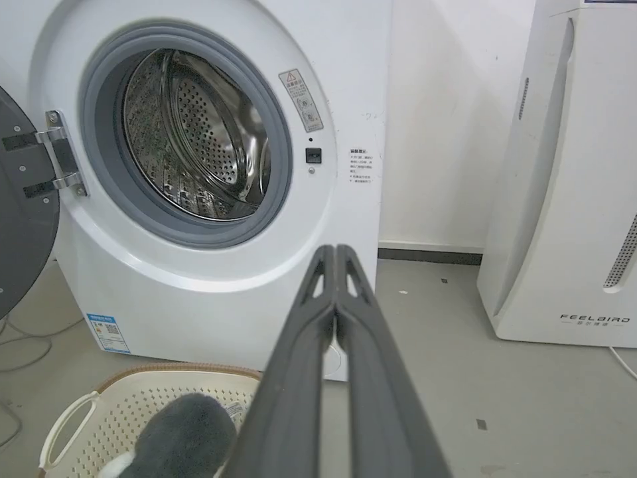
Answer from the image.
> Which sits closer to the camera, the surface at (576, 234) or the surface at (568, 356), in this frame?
the surface at (576, 234)
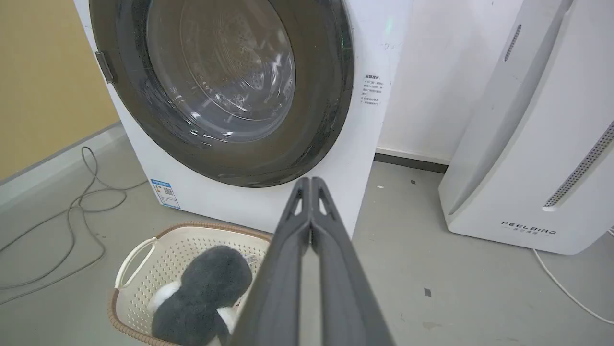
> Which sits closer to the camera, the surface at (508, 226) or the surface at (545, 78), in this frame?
the surface at (545, 78)
